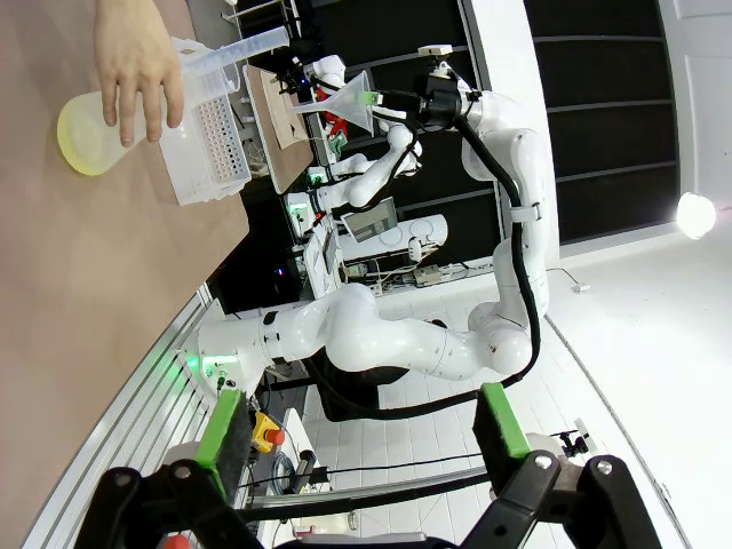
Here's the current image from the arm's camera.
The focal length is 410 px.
Pixel (536, 116) closer than 3 m to the lens? Yes or no? no
Depth reading at pixel (89, 269), in metres? Reply in plain English. Pixel (89, 269) appears at a camera distance of 0.40 m.
Is the gap between the camera and pixel (623, 130) smaller than 9.1 m? Yes or no? yes
